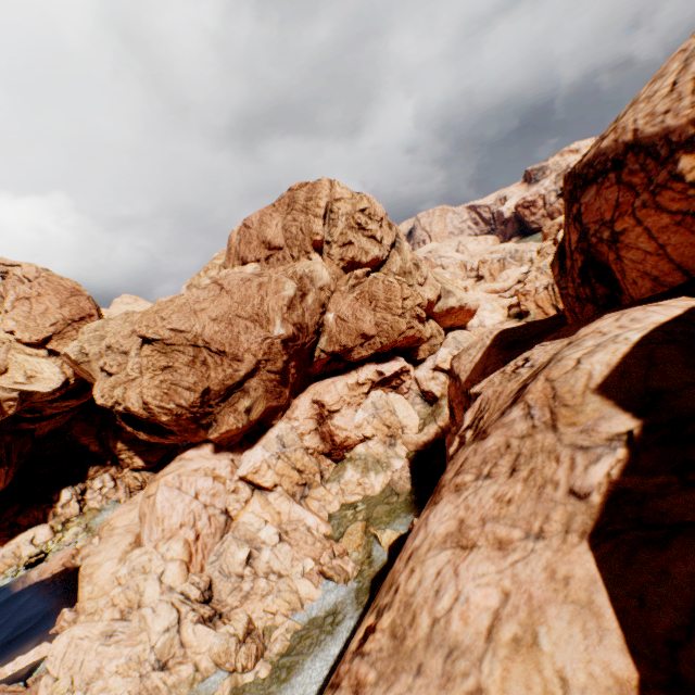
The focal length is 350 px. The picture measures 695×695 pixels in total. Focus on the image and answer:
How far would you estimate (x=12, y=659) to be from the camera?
2928 cm

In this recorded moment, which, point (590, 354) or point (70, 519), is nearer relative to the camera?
point (590, 354)

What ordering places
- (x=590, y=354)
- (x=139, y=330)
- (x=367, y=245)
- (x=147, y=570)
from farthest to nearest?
(x=367, y=245) → (x=139, y=330) → (x=147, y=570) → (x=590, y=354)

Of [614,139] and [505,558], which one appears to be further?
[614,139]

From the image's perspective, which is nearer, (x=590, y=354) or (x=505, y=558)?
(x=505, y=558)

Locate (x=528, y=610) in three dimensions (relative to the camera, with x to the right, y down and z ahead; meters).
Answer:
(2.31, 3.37, 4.45)

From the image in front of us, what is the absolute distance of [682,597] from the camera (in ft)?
11.8

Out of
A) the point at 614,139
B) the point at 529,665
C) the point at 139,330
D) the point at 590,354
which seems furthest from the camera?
the point at 139,330

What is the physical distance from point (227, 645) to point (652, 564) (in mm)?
24434

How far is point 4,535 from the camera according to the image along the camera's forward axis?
155ft

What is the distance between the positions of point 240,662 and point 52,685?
1103 cm

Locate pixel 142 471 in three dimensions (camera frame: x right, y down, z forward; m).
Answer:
(-36.52, 22.18, 62.00)

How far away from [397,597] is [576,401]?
496 centimetres

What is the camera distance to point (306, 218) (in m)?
41.5

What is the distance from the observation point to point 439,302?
4550 centimetres

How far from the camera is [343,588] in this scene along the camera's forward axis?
25219 millimetres

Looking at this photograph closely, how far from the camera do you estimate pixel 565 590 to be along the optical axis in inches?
172

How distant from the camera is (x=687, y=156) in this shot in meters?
8.16

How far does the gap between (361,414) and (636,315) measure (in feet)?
109

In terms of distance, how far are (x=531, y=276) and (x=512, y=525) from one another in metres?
57.1

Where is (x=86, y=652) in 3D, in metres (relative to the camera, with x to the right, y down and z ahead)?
(-15.50, 18.08, 20.62)

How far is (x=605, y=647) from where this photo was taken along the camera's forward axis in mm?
3699

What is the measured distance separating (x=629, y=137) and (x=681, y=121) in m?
1.60
